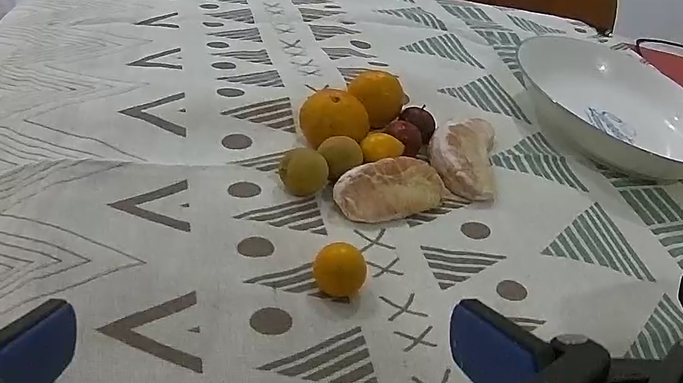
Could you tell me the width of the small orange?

About 0.026 m across.

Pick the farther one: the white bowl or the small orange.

Farther: the white bowl

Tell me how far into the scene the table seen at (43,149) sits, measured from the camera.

I'd estimate 0.328 m.

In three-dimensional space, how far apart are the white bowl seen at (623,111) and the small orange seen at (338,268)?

Just about 0.363 m.

